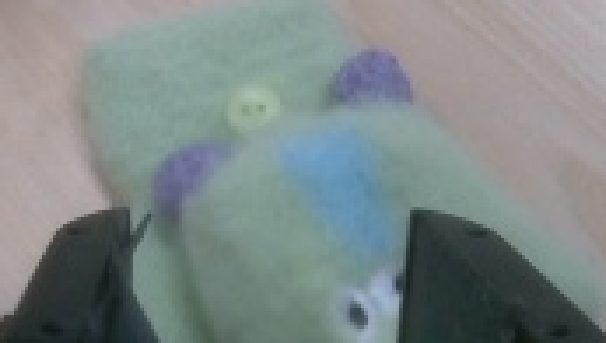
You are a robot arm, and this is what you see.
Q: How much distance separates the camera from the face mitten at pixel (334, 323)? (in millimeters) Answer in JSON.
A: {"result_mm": 128}
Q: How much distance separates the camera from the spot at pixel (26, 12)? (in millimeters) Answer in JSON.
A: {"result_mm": 176}
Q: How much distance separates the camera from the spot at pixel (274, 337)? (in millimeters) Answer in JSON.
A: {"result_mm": 125}
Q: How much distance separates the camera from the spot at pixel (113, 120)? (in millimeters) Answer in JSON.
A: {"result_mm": 160}
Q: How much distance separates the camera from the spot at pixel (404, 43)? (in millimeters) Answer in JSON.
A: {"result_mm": 186}
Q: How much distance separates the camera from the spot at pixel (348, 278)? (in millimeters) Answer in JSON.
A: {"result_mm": 132}
